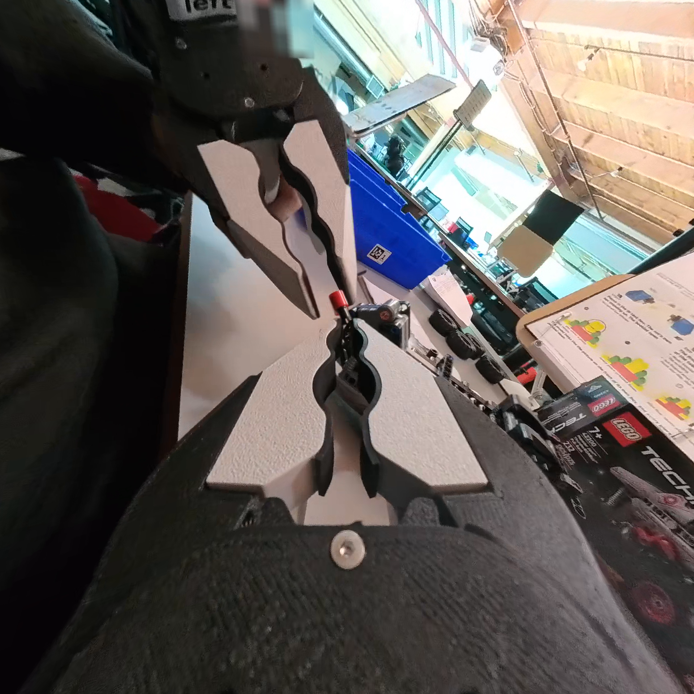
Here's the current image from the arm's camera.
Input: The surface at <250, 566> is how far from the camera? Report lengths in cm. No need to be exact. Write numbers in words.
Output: five centimetres
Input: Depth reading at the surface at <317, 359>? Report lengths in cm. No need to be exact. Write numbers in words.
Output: ten centimetres
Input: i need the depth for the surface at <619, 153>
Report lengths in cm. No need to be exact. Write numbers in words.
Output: four hundred eighty-one centimetres
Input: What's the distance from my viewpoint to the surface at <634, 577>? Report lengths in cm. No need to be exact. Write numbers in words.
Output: thirty-one centimetres
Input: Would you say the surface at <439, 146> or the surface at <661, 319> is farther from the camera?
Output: the surface at <439, 146>
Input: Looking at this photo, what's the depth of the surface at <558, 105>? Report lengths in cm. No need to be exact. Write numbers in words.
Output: four hundred ninety-five centimetres
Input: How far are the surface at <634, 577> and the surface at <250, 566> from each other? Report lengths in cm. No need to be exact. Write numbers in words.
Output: forty-six centimetres
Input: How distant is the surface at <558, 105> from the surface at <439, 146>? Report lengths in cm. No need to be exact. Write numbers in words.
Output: three hundred forty-seven centimetres
